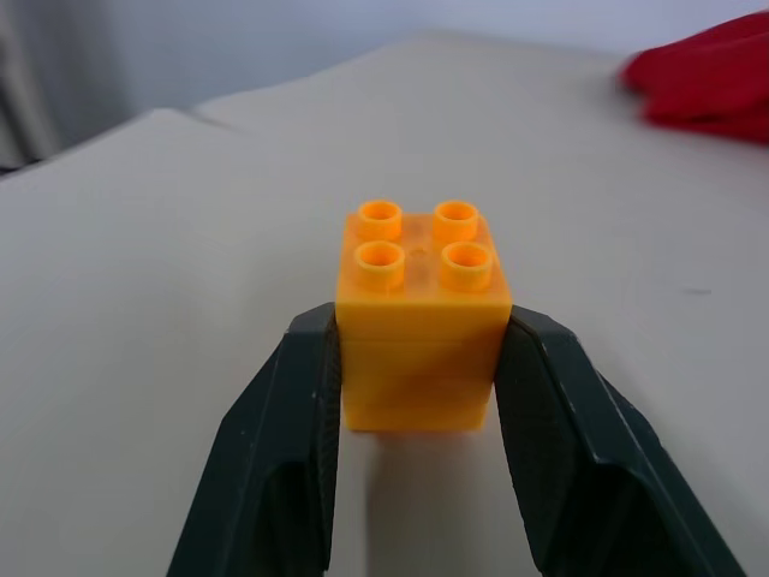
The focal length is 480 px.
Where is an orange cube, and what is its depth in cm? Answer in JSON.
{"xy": [423, 293], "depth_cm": 8.5}
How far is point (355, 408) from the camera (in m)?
0.10
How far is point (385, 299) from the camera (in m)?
0.08
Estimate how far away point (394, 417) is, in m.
0.10
